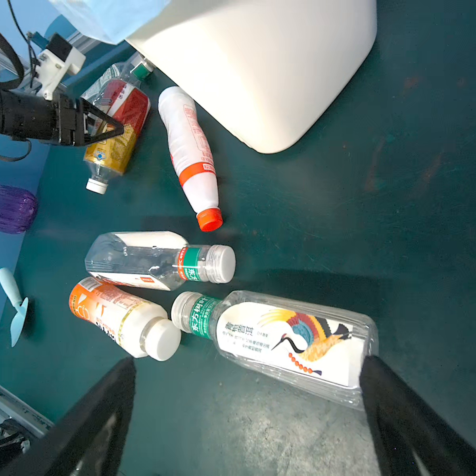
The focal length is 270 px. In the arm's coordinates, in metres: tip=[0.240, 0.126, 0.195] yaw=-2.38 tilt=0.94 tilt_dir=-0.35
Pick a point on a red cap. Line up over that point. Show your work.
Red cap: at (210, 217)
Spot straight below the gripper: (325, 348)
Offset right in the picture: about -0.136 m
Offset up in the picture: about 0.133 m
Picture right, in the arm's axes = (cos(yaw), sin(yaw)) = (cos(-2.38), sin(-2.38)) = (-0.724, -0.690)
Picture up, in the arm's axes = (-sin(yaw), cos(yaw)) = (0.690, -0.724)
Move = offset right * picture right + offset up * picture up = -0.136 * (-0.724, -0.690) + 0.133 * (0.690, -0.724) = (0.190, -0.002) m
New position = tip + move = (0.240, 0.126) + (0.190, -0.002) = (0.430, 0.124) m
Distance to move = sqrt(0.190^2 + (-0.002)^2) = 0.190 m
Lined up already (within 0.02 m)? 0.190 >= 0.02, so no
